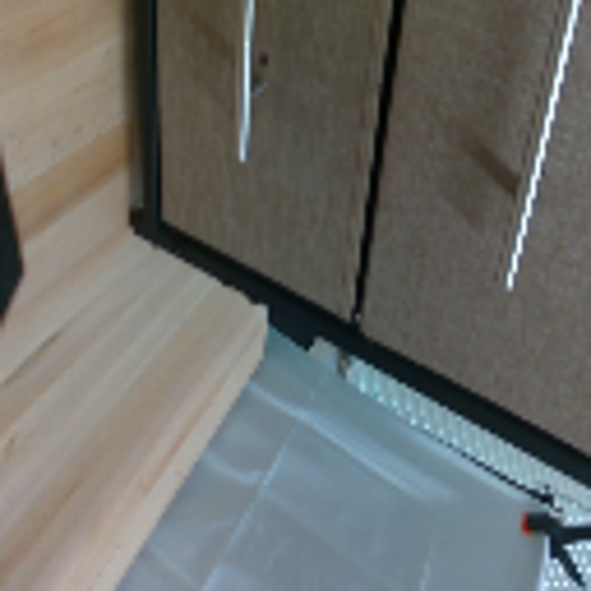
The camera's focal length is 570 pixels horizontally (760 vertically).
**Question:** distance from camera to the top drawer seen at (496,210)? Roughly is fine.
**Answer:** I'd estimate 15 in.

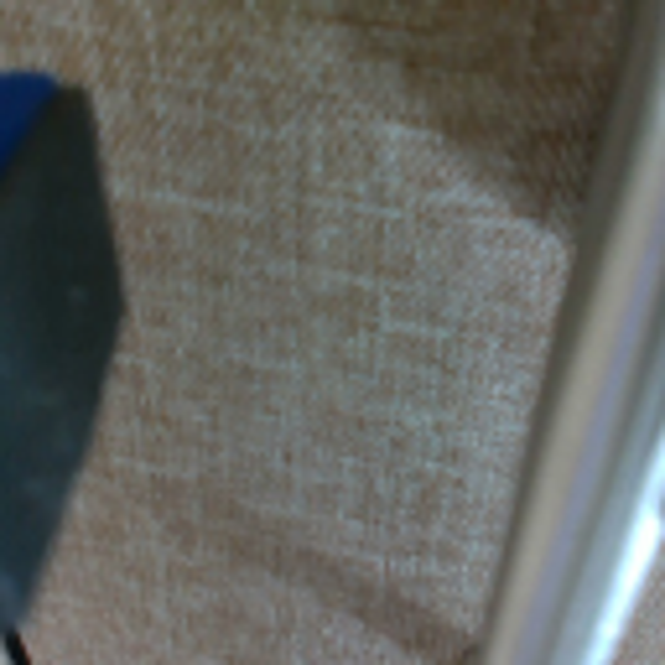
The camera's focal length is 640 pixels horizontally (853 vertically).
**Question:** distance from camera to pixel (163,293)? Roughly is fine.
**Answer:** I'd estimate 4 in.

